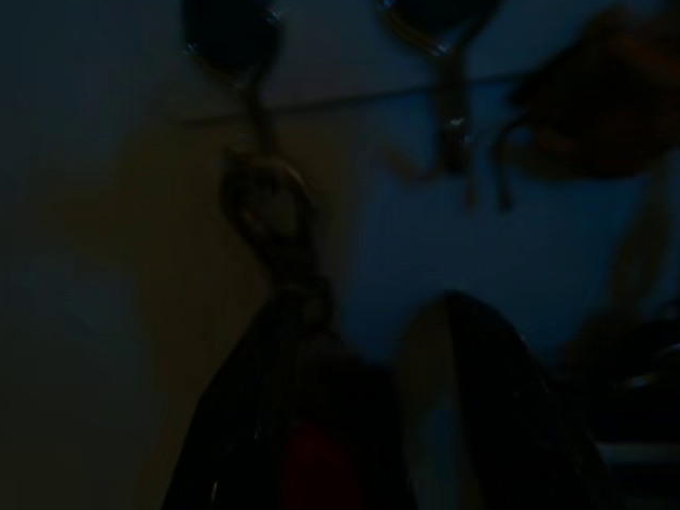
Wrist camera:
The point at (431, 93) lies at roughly 84mm from the camera.
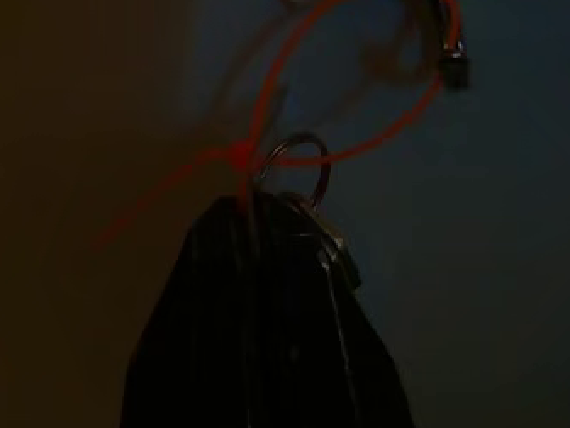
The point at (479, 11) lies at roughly 108mm from the camera.
